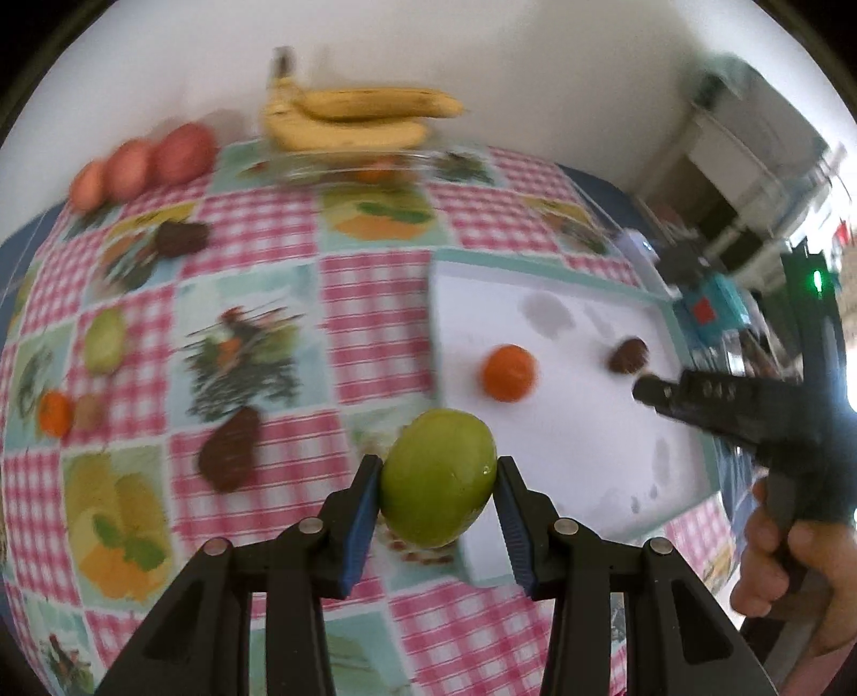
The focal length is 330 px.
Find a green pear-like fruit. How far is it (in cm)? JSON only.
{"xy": [438, 472], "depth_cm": 9.7}
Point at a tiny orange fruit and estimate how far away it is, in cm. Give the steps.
Location: (510, 370)
Endpoints: (494, 398), (524, 349)
Size in pixels = sqrt((524 - 494)^2 + (398 - 349)^2) = 57 px
True size ≈ 3.8 cm
Distance = focal length * true size / size in pixels = 330 * 3.8 / 57 = 22.0 cm
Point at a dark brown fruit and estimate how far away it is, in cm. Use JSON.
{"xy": [227, 455], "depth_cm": 15.1}
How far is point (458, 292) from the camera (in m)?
0.262
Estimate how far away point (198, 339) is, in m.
0.192
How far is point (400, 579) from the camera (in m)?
0.171
